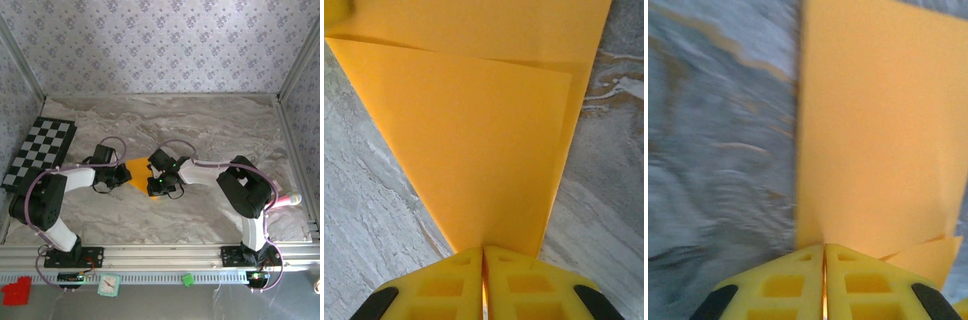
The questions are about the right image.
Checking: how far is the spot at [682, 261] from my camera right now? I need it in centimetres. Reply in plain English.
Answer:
The distance between the lens and the spot at [682, 261] is 6.8 centimetres.
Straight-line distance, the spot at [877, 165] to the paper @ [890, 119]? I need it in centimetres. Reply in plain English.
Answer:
The real-world distance between the spot at [877, 165] and the paper @ [890, 119] is approximately 1.8 centimetres.
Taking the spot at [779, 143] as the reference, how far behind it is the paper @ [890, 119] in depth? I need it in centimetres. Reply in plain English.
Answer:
The difference in camera distance, the paper @ [890, 119] minus the spot at [779, 143], is 2.1 centimetres.
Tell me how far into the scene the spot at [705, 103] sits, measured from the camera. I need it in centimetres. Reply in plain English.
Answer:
Along the camera's viewing axis, the spot at [705, 103] is 6.2 centimetres out.
